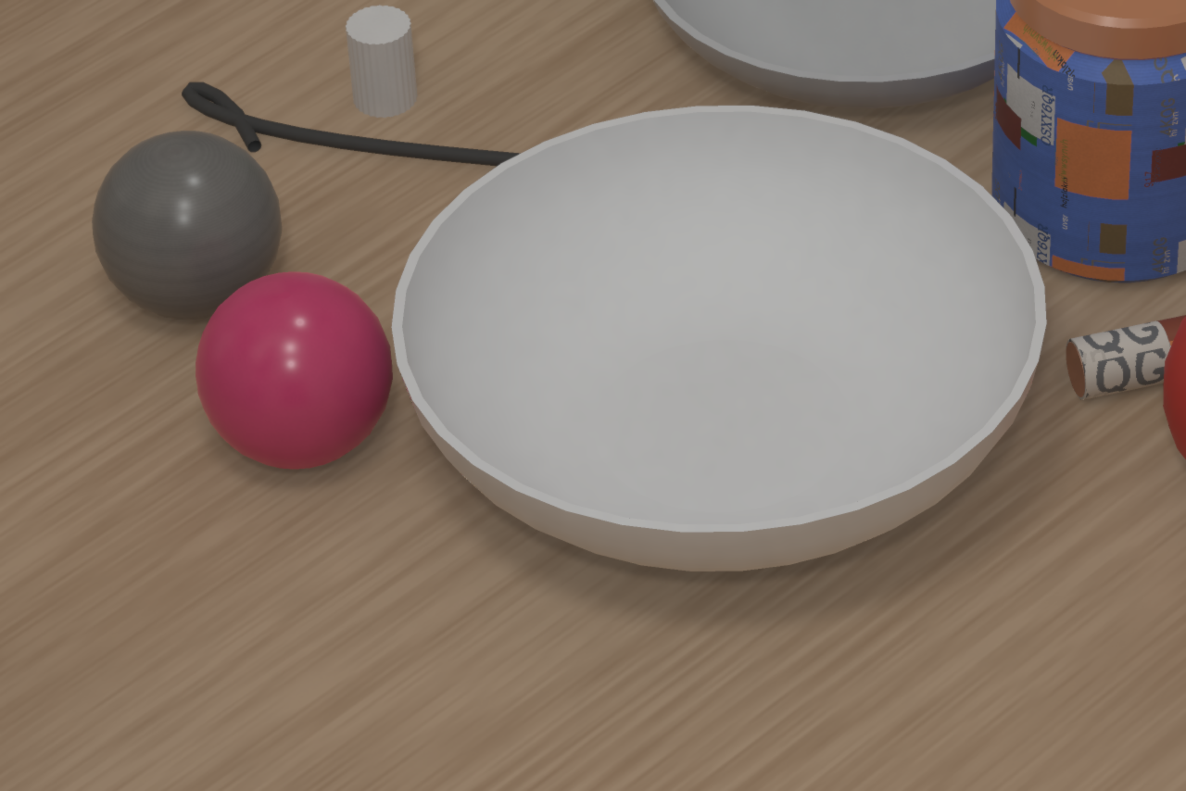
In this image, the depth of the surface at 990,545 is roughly 1.20 m.
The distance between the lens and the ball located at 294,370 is 1.20 m.
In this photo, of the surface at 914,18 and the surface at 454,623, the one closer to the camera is the surface at 454,623.
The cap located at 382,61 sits 1.35 m from the camera.
